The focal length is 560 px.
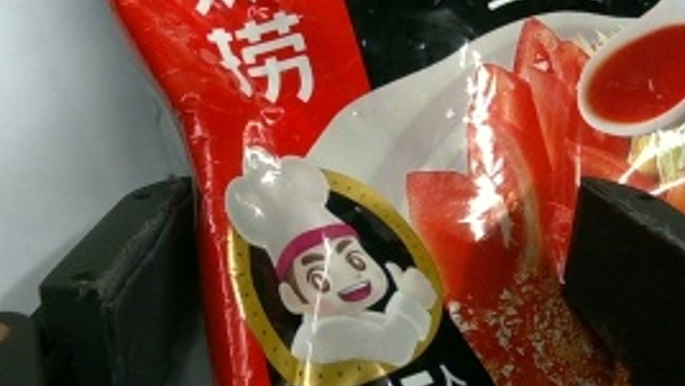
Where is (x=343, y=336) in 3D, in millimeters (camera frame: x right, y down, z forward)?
(0, 20, 79)

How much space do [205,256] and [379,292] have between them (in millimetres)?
26

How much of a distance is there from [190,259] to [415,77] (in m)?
0.052

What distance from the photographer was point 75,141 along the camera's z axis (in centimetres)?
11.1

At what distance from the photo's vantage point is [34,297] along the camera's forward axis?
97mm

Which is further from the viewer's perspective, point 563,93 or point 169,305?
point 563,93

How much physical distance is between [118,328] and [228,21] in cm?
5.8

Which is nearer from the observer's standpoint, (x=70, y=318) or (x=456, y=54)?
(x=70, y=318)

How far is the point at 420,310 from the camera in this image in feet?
0.275

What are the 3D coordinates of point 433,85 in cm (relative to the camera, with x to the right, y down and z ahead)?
(1.7, -2.0, 10.3)

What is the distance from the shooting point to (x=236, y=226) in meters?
0.083

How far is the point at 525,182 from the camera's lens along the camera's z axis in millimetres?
100

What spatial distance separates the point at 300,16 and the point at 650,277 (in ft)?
0.233

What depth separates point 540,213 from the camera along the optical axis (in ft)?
0.303

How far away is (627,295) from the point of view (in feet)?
0.252

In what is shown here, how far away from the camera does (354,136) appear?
0.313 feet

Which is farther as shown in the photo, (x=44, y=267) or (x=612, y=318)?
(x=44, y=267)

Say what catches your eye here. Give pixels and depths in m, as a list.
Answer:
- pouch (458, 190): 0.095 m
